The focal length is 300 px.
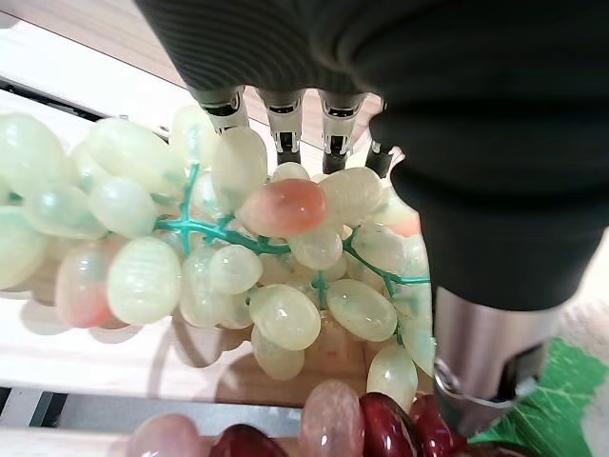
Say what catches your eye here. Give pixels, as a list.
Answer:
- fake green leaf (543,399)

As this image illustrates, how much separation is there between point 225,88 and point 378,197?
0.241 ft

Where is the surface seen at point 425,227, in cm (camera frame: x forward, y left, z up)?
(6.3, -2.4, 0.4)

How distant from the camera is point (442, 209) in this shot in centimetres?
5.6

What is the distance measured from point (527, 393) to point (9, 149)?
0.178m

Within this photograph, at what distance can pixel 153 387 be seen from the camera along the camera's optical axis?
11.8cm

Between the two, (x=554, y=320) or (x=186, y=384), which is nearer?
(x=554, y=320)

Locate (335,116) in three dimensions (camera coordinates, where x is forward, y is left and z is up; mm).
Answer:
(132, -11, 57)

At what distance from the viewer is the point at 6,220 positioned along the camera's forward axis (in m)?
0.109

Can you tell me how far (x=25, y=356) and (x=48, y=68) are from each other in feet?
0.507

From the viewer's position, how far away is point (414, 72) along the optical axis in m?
0.048

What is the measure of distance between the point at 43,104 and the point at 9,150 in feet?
0.213

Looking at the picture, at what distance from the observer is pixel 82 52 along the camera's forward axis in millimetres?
179

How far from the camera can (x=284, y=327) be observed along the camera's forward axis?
0.117 meters

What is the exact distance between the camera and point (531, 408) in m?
0.084

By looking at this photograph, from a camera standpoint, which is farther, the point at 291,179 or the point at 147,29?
the point at 147,29

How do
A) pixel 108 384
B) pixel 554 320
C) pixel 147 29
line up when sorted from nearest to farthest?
pixel 554 320 < pixel 108 384 < pixel 147 29

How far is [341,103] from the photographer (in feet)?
0.390
